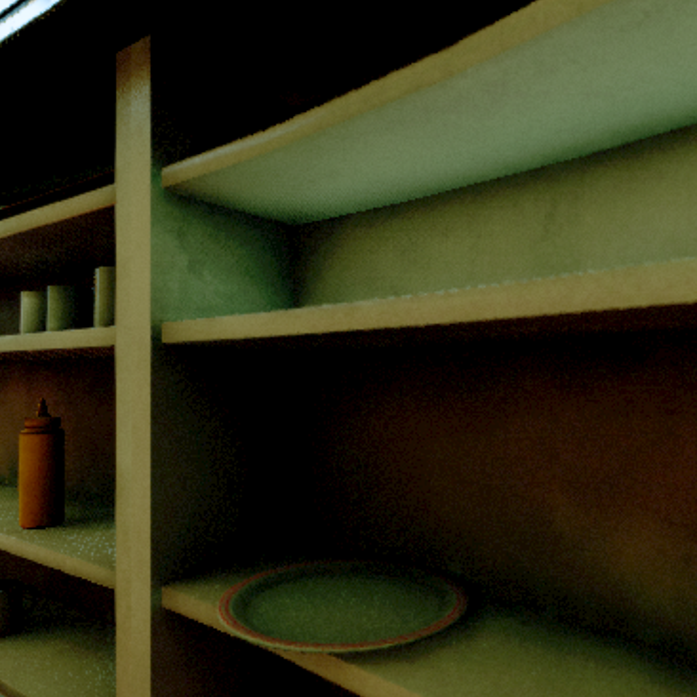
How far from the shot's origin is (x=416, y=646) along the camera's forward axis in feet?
2.08

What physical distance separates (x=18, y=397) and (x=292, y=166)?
1.28 m

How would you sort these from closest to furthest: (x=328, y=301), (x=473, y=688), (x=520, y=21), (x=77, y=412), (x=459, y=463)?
(x=520, y=21) → (x=473, y=688) → (x=459, y=463) → (x=328, y=301) → (x=77, y=412)

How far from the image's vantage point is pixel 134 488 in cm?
87

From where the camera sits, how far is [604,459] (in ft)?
2.18

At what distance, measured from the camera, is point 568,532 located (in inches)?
27.4

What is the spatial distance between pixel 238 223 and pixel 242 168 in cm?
20

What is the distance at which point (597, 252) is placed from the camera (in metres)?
0.68

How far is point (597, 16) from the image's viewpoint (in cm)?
43

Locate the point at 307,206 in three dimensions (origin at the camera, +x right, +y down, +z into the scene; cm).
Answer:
(-6, -21, 95)

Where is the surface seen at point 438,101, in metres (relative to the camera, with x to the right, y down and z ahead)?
(0.09, -0.23, 0.58)

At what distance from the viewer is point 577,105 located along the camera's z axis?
1.89ft

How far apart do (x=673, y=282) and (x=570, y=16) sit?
216 mm

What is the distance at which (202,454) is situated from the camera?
2.99 ft

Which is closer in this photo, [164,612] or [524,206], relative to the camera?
[524,206]

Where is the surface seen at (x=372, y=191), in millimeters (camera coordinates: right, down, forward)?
(37, -218, 862)

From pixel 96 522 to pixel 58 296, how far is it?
449mm

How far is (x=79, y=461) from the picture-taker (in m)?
1.50

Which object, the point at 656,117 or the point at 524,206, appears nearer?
the point at 656,117

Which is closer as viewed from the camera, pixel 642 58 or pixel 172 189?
pixel 642 58

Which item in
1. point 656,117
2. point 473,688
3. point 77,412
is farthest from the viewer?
point 77,412

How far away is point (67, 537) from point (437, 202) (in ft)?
2.86

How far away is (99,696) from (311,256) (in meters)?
0.85
